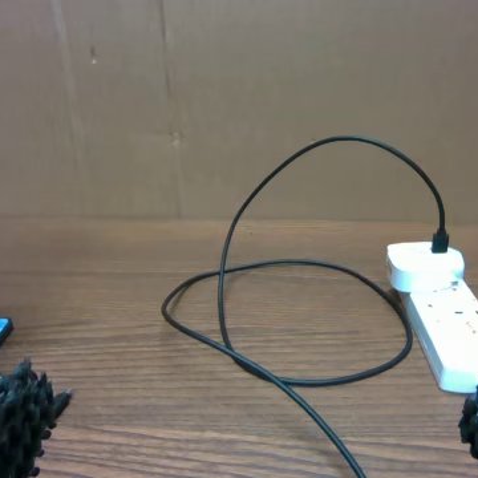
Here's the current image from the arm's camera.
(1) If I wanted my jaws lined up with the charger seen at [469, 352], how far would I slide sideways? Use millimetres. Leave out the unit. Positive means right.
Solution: +157
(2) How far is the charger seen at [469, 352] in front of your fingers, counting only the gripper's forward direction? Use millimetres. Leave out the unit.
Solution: 201
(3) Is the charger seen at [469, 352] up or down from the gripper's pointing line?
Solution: down
